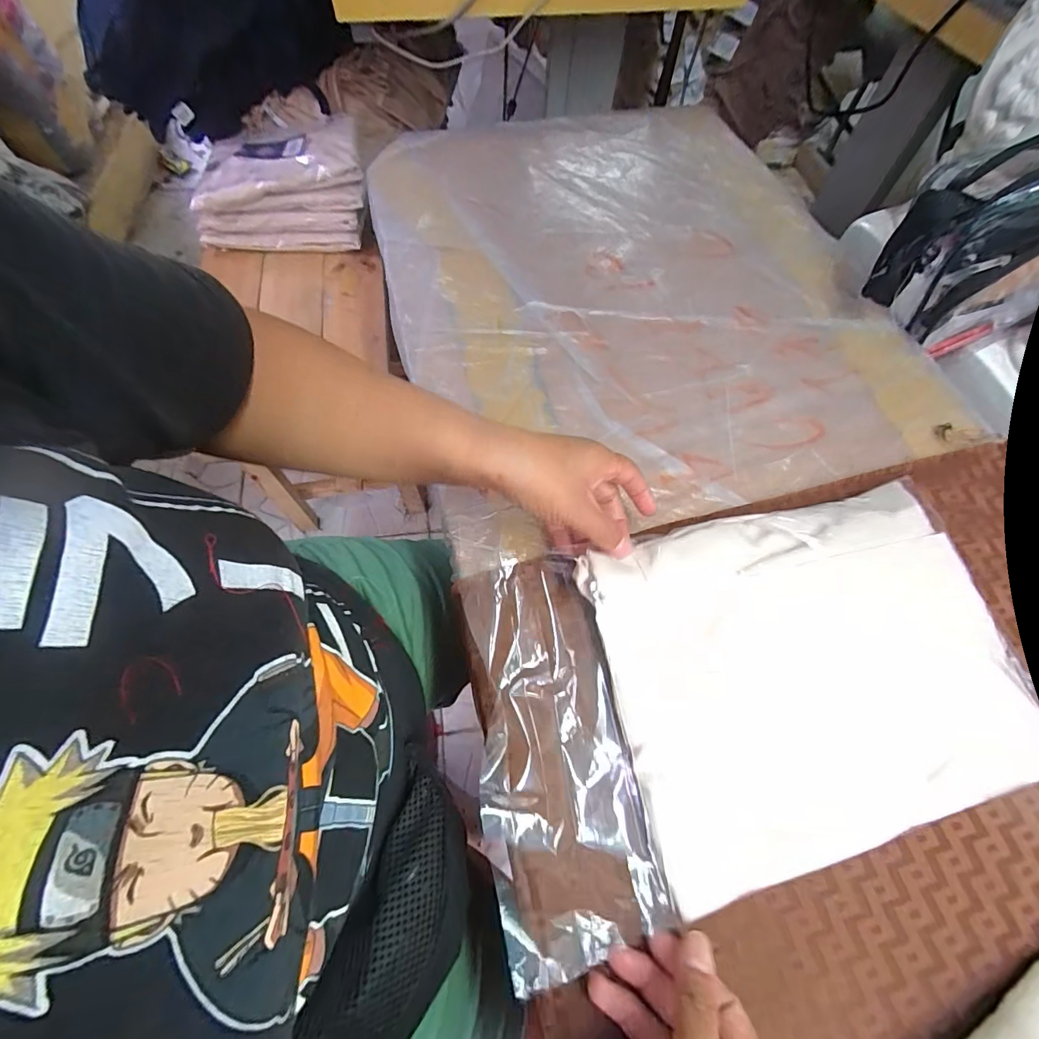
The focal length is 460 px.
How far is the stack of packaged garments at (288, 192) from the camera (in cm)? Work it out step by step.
Edges: (191, 196), (365, 196)
Real size ~ 27.8 cm
Size in the image = 365 - 191 = 174 px
Distance from the camera = focal length * real size / size in the image = 460 * 27.8 / 174 = 73.5 cm
